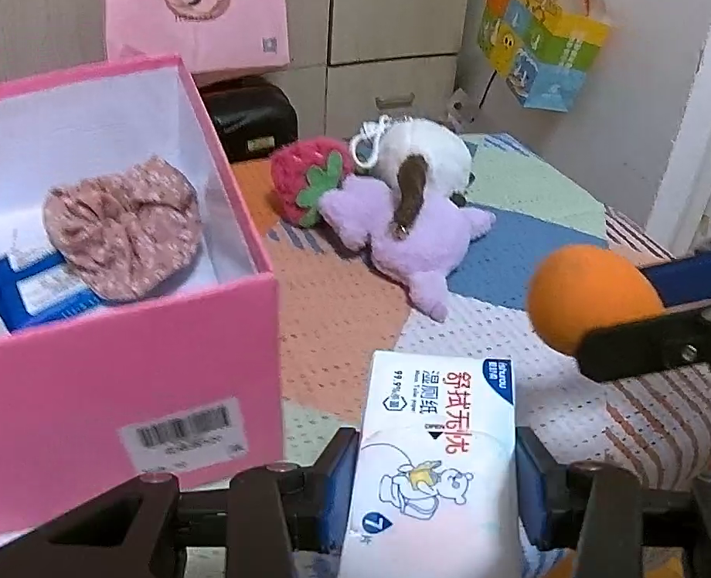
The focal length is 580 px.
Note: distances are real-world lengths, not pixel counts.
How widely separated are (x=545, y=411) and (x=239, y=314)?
7.01 inches

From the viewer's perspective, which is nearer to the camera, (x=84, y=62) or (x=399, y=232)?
(x=399, y=232)

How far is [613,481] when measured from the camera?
0.093 m

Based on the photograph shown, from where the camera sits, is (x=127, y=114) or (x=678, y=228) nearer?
(x=127, y=114)

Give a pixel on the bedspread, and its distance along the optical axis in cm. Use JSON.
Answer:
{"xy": [338, 309], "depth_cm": 35.0}

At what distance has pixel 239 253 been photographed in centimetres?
24.7

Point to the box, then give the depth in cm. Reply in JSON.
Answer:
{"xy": [60, 386], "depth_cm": 17.8}

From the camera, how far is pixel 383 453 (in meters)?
0.141

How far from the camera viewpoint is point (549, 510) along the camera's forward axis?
0.333ft

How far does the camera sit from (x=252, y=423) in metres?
0.230

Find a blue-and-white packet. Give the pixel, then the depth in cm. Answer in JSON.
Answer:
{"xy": [37, 294], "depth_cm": 31.6}

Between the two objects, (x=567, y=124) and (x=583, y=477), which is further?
(x=567, y=124)

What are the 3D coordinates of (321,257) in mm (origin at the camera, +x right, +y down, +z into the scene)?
(-23, -21, 390)

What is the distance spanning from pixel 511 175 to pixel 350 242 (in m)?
0.207

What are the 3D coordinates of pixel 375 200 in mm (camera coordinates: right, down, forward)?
(13, -59, 383)

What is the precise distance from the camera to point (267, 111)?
95.0 cm

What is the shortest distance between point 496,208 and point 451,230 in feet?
0.342

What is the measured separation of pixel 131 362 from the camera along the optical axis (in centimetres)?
18.5

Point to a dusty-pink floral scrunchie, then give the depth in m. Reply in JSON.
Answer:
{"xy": [122, 224], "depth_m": 0.326}

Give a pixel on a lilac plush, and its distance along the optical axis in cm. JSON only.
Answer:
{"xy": [416, 232], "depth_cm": 35.7}

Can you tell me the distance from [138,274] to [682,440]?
0.319m

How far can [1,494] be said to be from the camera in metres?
0.195

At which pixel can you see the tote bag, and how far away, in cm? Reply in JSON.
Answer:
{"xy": [199, 4], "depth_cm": 86.9}
